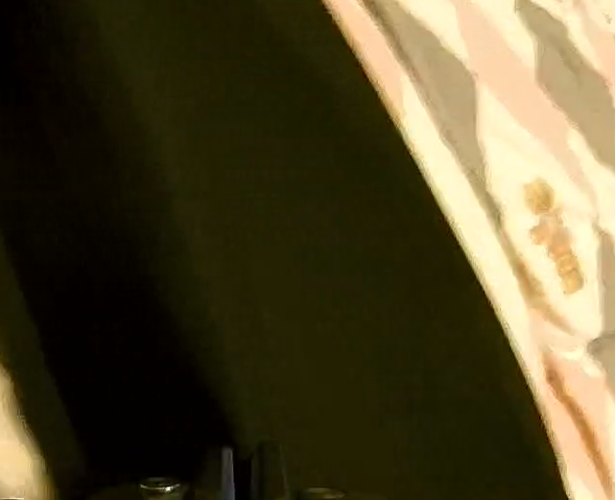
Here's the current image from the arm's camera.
the quilt near (495, 30) farther than the surface at (502, 188) by - 10.6 centimeters
the surface at (557, 67) camera depth - 61.6 centimeters
camera depth of the surface at (431, 35) - 46.7 centimeters
camera-to-surface at (12, 450) distance - 17.2 centimeters
